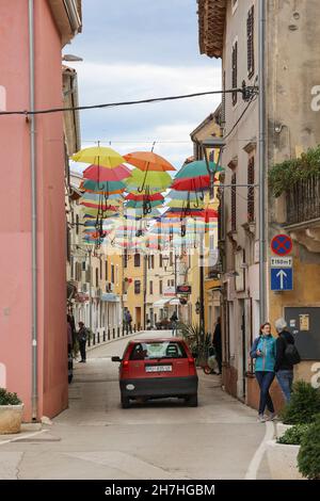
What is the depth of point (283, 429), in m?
12.473
